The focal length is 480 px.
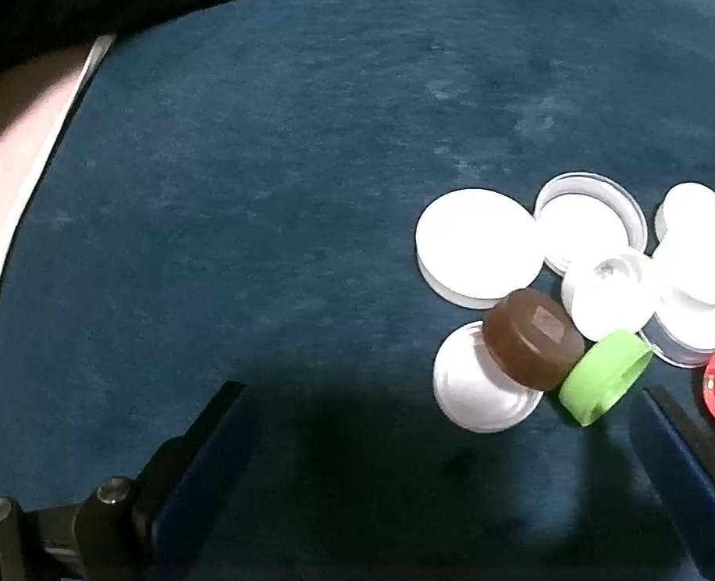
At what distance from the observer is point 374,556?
0.117 metres

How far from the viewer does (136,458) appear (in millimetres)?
134

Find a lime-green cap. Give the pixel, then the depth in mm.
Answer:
[605,376], 105 mm

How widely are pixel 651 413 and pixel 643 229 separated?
0.236 feet

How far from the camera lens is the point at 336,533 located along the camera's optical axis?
0.121 m

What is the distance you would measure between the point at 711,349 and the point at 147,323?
180 millimetres

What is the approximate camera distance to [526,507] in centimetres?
11.7

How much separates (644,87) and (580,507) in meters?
0.178

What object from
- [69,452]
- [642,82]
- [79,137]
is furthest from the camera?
[79,137]

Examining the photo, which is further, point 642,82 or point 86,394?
point 642,82

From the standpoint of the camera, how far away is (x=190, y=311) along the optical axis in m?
0.153

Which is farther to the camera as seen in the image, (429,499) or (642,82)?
(642,82)

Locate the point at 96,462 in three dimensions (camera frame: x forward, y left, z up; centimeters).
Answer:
(13.5, 8.8, -5.7)

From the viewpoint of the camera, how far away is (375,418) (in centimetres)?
13.3

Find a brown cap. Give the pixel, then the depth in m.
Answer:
[533,337], 0.113 m

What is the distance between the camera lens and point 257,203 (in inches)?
6.60

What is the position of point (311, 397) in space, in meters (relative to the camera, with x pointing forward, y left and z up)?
(0.137, 0.014, -0.031)

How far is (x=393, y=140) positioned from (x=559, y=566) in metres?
0.153

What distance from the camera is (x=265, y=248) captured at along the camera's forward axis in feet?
0.523

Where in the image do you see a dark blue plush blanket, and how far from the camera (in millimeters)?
(294, 172), 172 millimeters
